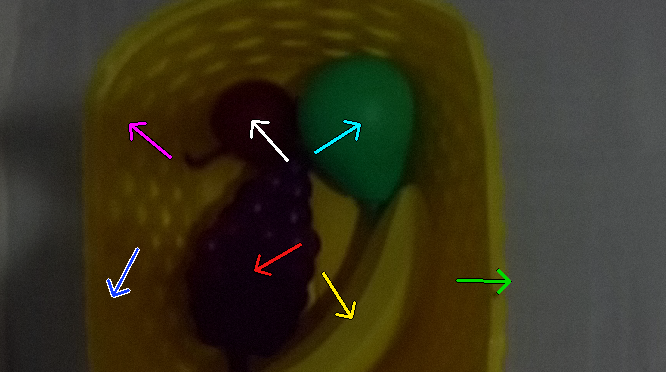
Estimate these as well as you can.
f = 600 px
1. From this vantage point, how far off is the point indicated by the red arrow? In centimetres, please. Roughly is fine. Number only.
31
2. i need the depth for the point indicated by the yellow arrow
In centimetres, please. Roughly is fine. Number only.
31
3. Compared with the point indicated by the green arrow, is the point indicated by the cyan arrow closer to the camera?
yes
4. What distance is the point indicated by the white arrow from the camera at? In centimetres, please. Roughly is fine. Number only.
32
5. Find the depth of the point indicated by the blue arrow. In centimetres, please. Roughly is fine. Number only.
27
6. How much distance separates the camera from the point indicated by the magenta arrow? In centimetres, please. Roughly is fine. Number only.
29
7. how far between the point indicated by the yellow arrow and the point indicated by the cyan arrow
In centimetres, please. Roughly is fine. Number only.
10
